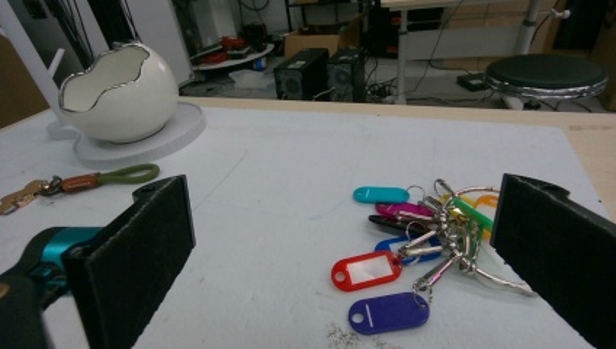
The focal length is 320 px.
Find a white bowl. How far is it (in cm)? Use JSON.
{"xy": [118, 98], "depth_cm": 33.9}
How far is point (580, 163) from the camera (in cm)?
28.4
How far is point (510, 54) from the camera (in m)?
1.541
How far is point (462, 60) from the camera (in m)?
2.121
